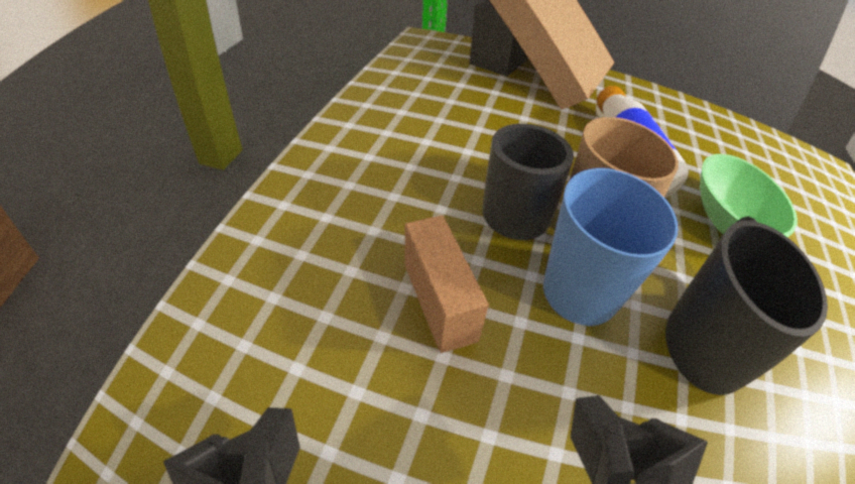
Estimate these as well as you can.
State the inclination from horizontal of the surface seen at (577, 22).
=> 44°
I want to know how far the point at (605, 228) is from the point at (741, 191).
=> 0.19 m
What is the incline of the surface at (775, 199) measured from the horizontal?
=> 70°
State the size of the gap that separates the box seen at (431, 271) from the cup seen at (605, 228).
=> 0.05 m
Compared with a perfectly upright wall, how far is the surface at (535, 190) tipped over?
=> 0°
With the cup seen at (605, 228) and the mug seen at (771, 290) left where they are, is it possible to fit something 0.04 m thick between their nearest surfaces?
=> No
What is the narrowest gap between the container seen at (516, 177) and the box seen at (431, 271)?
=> 0.04 m
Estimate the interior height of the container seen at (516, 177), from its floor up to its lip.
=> 0.05 m
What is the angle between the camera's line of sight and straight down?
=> 41°
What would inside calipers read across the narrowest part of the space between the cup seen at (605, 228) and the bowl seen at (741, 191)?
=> 0.10 m
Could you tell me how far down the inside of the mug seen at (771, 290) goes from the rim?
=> 0.07 m
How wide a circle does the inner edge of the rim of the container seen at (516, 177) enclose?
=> 0.04 m
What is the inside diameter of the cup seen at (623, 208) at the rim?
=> 0.06 m
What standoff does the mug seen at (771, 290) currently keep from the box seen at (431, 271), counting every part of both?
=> 0.12 m
